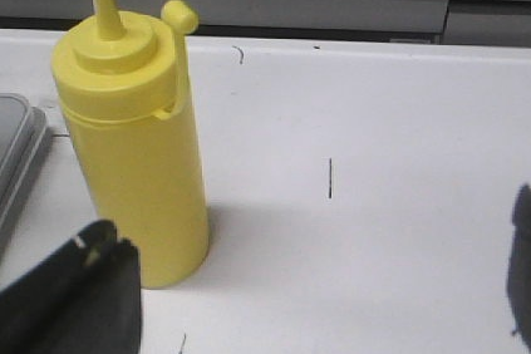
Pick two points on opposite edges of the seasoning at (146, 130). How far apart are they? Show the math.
Physical size ≈ 5.8 cm
Edge pixels: (70, 135), (194, 128)
Size in pixels = √((194 − 70)² + (135 − 128)²) = 124 px
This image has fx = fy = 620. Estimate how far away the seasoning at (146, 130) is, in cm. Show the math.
Distance = focal length × physical size ÷ size in pixels = 620 × 5.8 ÷ 124 = 29.0 cm
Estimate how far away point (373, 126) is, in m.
0.488
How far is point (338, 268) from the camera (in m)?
0.391
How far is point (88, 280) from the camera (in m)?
0.094
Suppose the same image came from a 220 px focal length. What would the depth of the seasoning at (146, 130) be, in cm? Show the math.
Distance = focal length × physical size ÷ size in pixels = 220 × 5.8 ÷ 124 = 10.3 cm
